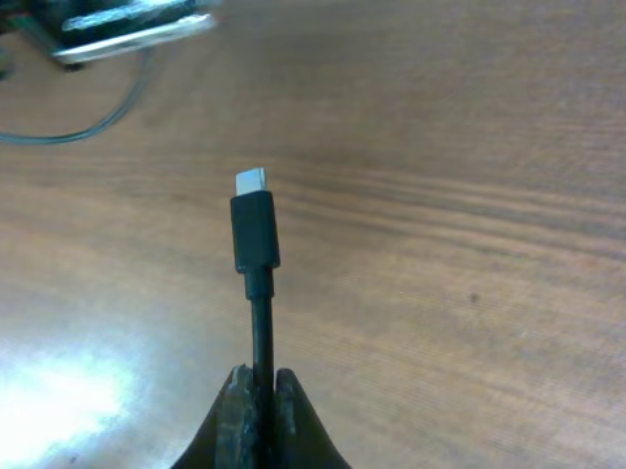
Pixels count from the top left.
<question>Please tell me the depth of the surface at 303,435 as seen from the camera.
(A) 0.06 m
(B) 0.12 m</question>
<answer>A</answer>
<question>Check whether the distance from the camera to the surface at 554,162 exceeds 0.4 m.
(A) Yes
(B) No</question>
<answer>B</answer>
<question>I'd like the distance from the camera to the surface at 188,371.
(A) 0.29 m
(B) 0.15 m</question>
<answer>A</answer>
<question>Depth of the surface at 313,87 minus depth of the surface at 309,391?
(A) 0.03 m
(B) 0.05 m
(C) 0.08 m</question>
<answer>B</answer>
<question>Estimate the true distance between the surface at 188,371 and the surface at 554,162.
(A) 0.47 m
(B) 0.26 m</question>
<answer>B</answer>
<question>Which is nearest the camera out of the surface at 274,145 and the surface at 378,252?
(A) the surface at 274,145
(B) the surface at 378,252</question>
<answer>B</answer>
